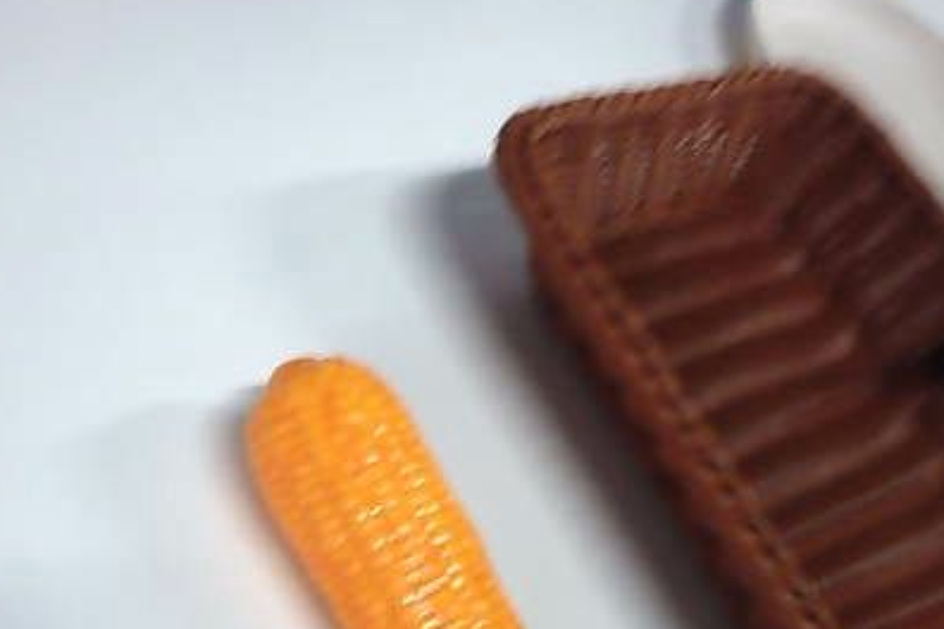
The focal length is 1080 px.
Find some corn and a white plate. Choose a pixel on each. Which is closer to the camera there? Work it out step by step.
Corn: pixel (394, 558), depth ~ 28.6 cm
White plate: pixel (892, 79), depth ~ 66.4 cm
Comparison: 28.6 < 66.4
Closer: corn
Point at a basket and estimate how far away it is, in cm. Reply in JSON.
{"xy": [823, 439], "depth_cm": 43.6}
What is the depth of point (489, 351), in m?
0.407
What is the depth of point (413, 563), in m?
0.287
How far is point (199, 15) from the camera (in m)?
0.436
